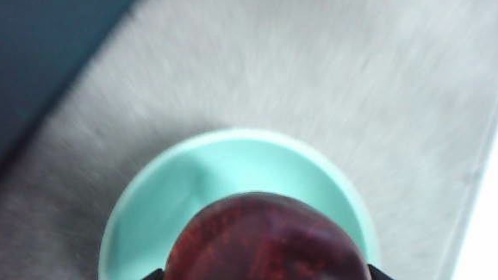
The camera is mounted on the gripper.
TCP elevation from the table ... 109 millimetres
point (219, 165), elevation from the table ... 35 millimetres
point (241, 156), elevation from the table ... 42 millimetres
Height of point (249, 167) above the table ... 34 millimetres
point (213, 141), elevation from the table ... 54 millimetres
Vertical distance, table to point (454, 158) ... 0 millimetres
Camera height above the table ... 232 millimetres
